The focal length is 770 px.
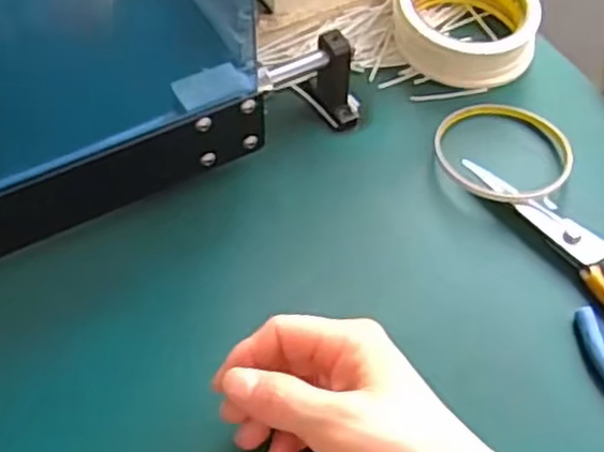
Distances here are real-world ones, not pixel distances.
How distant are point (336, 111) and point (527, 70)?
138 millimetres

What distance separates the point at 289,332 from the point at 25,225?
188 mm

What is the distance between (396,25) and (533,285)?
0.682 feet

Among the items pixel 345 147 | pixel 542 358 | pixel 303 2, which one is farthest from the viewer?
pixel 303 2

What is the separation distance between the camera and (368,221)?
1.487ft

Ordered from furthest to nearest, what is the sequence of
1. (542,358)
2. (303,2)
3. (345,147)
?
(303,2) → (345,147) → (542,358)

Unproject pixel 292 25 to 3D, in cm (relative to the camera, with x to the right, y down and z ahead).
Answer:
(-0.6, -13.7, 52.0)

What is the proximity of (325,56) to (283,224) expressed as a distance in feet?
0.336

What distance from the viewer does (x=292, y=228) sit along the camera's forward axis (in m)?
0.450

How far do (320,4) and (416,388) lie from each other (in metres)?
0.309

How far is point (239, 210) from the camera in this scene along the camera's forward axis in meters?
0.449

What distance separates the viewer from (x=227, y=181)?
0.455 m

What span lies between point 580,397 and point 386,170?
0.167 meters

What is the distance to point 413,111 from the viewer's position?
486mm

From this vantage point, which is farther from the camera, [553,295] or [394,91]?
[394,91]

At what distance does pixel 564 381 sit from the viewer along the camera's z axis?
1.317 ft

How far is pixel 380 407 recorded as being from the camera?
0.959 ft

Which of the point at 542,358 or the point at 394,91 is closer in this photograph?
the point at 542,358

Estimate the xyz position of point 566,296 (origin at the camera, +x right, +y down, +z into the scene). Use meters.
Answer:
(0.143, 0.037, 0.411)

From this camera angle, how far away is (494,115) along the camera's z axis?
482 millimetres

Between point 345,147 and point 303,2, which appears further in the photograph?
point 303,2

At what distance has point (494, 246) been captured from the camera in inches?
17.15

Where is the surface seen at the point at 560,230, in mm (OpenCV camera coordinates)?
(144, 2, 425)
